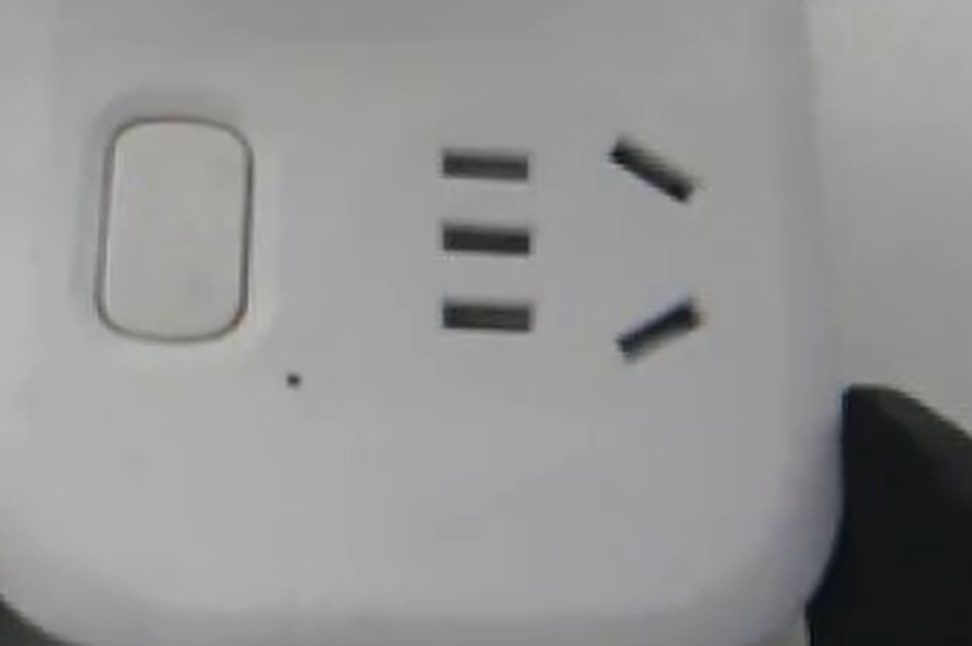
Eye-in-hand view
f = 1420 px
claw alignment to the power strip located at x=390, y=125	left 0.0 in; up 1.5 in
